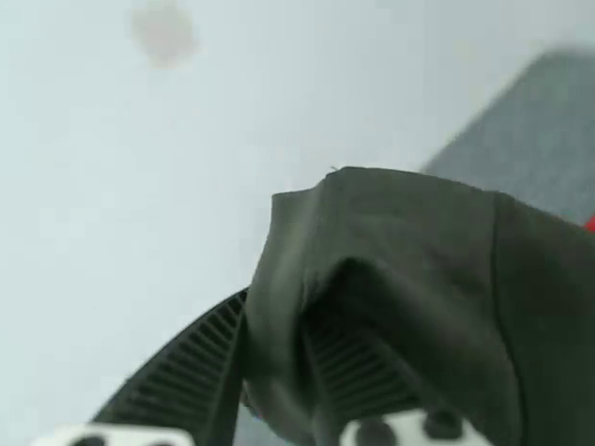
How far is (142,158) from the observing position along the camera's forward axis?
1.538ft

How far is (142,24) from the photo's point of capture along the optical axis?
428mm

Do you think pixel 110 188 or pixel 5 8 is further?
pixel 110 188

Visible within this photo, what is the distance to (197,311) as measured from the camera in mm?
568

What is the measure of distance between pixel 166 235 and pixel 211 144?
0.120m

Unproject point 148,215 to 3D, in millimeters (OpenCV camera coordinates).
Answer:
(-169, -8, 494)

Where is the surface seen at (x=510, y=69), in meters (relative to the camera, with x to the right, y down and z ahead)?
(0.304, -0.220, 0.621)

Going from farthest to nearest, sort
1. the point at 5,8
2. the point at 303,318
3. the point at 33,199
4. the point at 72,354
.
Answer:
1. the point at 72,354
2. the point at 33,199
3. the point at 5,8
4. the point at 303,318

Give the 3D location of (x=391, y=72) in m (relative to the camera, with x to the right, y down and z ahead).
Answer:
(0.121, -0.195, 0.560)

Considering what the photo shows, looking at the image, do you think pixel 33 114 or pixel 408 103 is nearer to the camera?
pixel 33 114

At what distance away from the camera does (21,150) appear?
1.360ft

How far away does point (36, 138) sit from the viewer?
16.44 inches

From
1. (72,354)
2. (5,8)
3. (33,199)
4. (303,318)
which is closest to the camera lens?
(303,318)

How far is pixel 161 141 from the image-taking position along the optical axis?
472mm

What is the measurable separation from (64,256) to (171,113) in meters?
0.192

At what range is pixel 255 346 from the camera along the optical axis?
0.118 meters

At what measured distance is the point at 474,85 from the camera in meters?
0.618

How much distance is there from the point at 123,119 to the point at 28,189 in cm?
11.5

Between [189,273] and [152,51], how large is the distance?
0.848ft

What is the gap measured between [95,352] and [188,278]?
0.143m

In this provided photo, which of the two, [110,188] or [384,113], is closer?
[110,188]

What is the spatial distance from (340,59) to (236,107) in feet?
0.469

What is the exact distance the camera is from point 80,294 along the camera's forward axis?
0.498 m
